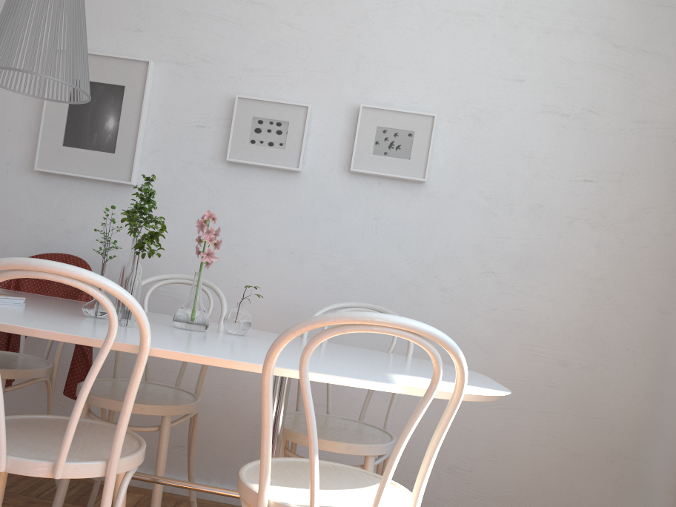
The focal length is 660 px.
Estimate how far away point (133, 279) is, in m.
1.638
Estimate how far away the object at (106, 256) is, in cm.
179.3
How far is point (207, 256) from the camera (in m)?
1.836
